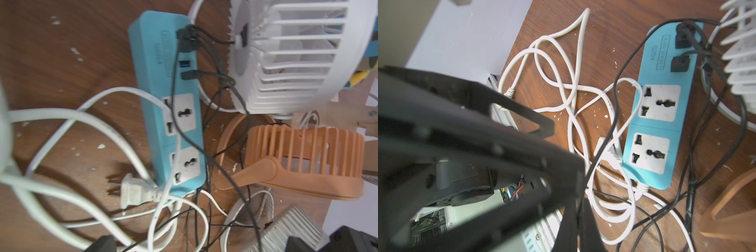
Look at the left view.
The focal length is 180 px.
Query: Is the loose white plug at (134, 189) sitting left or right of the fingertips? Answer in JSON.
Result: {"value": "left"}
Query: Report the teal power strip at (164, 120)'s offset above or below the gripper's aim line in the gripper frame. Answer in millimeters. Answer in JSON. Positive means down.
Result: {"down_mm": -19}
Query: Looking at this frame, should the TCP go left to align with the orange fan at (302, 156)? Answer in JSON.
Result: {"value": false}
